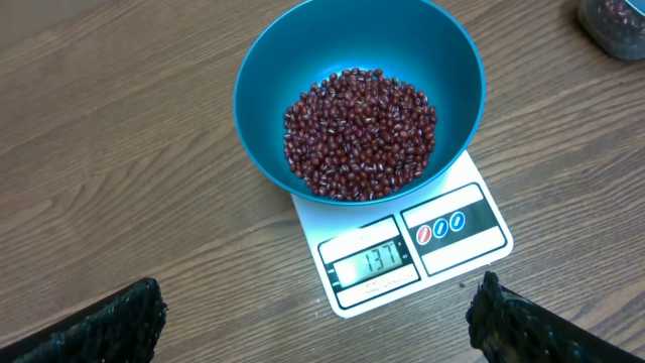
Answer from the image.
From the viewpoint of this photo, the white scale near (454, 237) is 26.0 cm away.
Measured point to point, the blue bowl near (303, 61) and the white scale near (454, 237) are 19.2 cm apart.
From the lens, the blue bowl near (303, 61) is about 28.1 cm away.
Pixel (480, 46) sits 33.1 cm from the camera.
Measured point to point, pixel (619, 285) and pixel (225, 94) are 39.4 cm apart.
